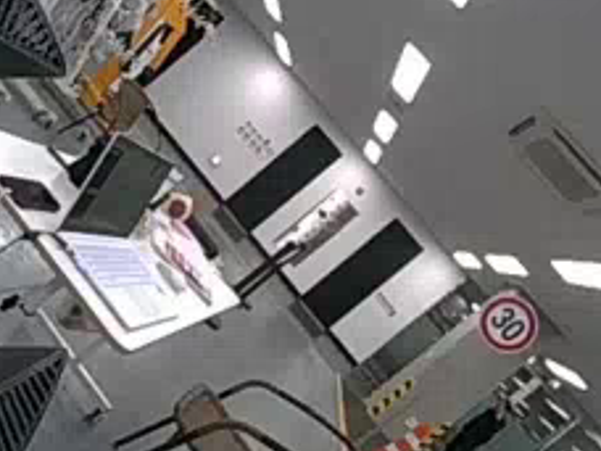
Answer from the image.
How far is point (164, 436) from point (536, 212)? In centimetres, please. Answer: 392.4 centimetres
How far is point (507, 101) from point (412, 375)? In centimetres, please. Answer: 477.3 centimetres
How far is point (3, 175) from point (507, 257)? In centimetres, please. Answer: 679.8 centimetres
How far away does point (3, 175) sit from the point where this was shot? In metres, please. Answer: 1.069 metres
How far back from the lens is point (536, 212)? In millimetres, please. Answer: 5198 millimetres
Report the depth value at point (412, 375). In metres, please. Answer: 7.945 metres
